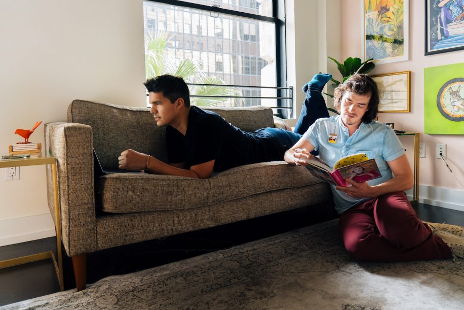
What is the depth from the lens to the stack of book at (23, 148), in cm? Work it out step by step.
Edges: (8, 148), (41, 148)
True size parallel to the image plane ≈ 15.5 cm
Size in the image = 41 - 8 = 33 px
Focal length ≈ 350 px
Distance from the camera = focal length * true size / size in the image = 350 * 15.5 / 33 = 164.4 cm
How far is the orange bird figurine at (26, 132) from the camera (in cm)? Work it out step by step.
Edges: (14, 132), (41, 122)
True size parallel to the image plane ≈ 14.1 cm
Size in the image = sqrt((41 - 14)^2 + (132 - 122)^2) = 29 px
Distance from the camera = focal length * true size / size in the image = 350 * 14.1 / 29 = 170.2 cm
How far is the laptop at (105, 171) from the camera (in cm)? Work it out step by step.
Edges: (92, 149), (144, 172)
True size parallel to the image plane ≈ 23.7 cm
Size in the image = sqrt((144 - 92)^2 + (172 - 149)^2) = 57 px
Distance from the camera = focal length * true size / size in the image = 350 * 23.7 / 57 = 145.5 cm
